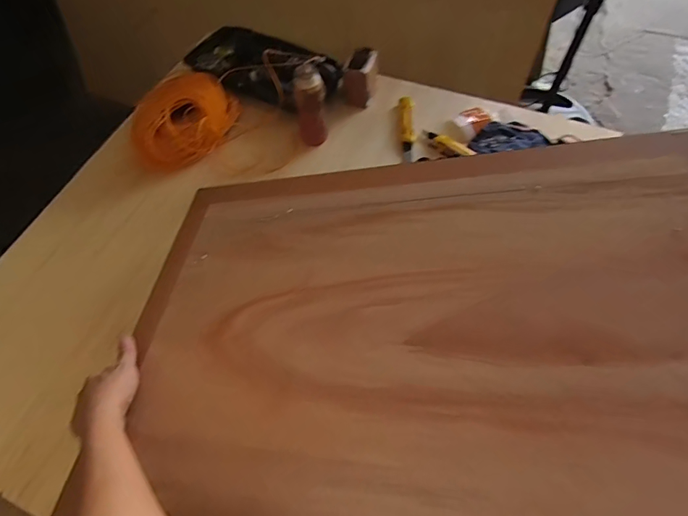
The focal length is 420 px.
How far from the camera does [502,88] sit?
143.2cm

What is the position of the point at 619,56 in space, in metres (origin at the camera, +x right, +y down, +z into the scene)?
(1.297, -0.946, 1.990)

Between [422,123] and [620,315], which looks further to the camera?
[422,123]

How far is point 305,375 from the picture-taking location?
48.0cm

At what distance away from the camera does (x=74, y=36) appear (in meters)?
1.596

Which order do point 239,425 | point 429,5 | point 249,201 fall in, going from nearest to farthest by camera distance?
point 239,425, point 249,201, point 429,5

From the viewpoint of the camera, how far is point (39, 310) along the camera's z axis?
2.437 ft

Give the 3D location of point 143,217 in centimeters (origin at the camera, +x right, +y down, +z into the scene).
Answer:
(-38.7, -7.8, 81.7)

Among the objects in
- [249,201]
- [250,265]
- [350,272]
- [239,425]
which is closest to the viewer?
[239,425]

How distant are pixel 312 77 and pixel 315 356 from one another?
1.730 feet

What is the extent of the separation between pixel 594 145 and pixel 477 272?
22.1cm

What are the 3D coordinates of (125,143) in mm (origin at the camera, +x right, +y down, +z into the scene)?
(-425, -223, 822)

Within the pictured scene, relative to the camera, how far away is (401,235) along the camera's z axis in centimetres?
53.6

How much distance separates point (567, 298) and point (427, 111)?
59.9cm

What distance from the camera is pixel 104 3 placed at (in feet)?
4.870

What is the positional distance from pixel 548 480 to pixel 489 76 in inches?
51.24

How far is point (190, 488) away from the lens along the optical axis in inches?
17.07

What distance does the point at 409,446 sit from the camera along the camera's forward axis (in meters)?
0.401

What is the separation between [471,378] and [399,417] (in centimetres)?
8.1

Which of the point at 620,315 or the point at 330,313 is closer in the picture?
the point at 620,315

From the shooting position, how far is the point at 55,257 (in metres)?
0.786

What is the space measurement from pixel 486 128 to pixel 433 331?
22.61 inches
